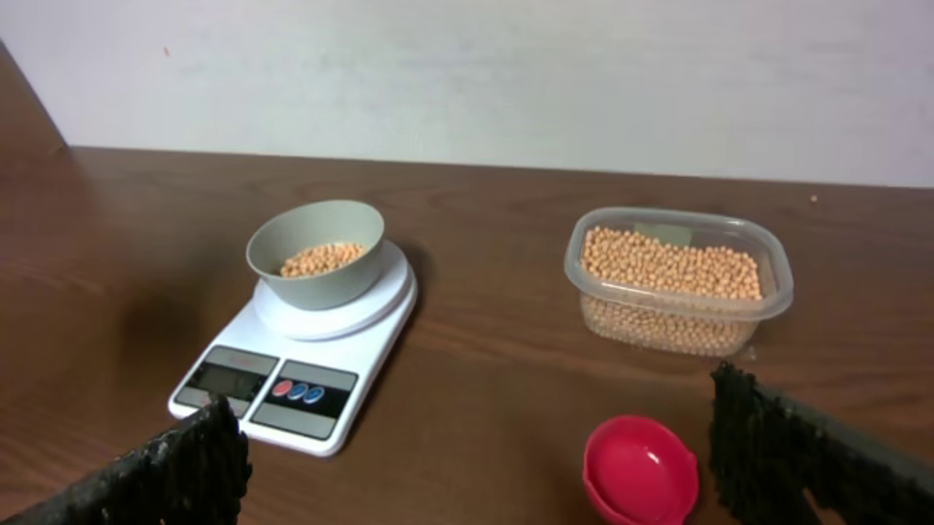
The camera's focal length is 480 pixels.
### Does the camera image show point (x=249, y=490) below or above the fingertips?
Point (x=249, y=490) appears below the fingertips in the camera image.

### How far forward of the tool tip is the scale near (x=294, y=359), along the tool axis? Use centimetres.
The scale near (x=294, y=359) is 24.2cm ahead.

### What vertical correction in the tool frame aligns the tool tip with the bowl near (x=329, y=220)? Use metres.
Move the gripper 0.084m down.

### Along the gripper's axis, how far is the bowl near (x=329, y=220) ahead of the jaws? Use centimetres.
35.8cm ahead.

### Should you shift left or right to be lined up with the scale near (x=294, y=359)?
Pretty sure it's left.

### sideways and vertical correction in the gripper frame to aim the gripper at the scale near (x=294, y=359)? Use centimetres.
You'd move 13.8cm to the left and 16.1cm down.

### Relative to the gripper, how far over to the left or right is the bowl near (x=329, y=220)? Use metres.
Best guess: 0.131m to the left.

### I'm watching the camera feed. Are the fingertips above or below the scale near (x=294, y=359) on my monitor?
The fingertips appear below the scale near (x=294, y=359) in the photo.

